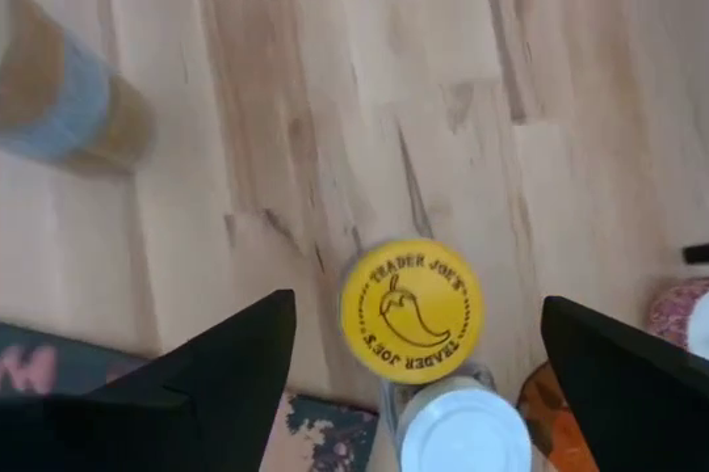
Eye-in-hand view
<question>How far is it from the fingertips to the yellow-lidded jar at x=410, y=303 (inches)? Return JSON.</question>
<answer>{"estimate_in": 1.2}</answer>
